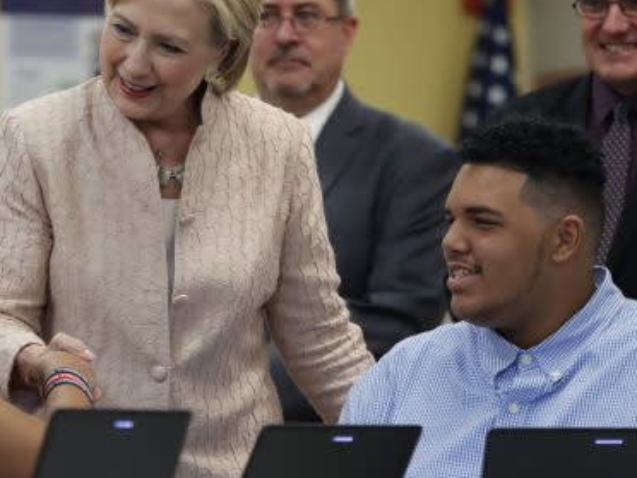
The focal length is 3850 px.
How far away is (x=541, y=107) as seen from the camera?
295 inches

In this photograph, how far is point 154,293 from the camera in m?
5.70

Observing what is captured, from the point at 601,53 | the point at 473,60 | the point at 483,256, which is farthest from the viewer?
the point at 473,60

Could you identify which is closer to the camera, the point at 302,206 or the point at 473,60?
the point at 302,206

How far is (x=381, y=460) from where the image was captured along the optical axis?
4230 millimetres

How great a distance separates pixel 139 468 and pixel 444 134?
948 centimetres

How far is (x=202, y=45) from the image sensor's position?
5.70 metres

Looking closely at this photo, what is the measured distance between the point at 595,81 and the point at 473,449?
2086 mm

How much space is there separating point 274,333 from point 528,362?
0.64 meters

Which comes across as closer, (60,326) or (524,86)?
(60,326)

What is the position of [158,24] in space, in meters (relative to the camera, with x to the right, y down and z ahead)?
(-0.23, -0.31, 5.61)

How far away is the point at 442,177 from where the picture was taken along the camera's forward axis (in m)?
7.76

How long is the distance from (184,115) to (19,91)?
258 inches

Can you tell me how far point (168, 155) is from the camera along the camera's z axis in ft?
19.4

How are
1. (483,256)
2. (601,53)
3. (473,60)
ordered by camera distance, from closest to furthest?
(483,256), (601,53), (473,60)

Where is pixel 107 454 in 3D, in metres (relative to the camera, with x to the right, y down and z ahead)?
(-0.21, 0.21, 3.82)

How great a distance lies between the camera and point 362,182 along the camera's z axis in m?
7.70

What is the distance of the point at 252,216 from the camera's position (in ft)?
19.2

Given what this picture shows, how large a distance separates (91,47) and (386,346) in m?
5.29

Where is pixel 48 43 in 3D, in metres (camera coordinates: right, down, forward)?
(-0.88, -0.64, 12.53)

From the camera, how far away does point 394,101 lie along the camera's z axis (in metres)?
13.2

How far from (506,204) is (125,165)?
57cm

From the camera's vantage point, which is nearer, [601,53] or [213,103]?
[213,103]
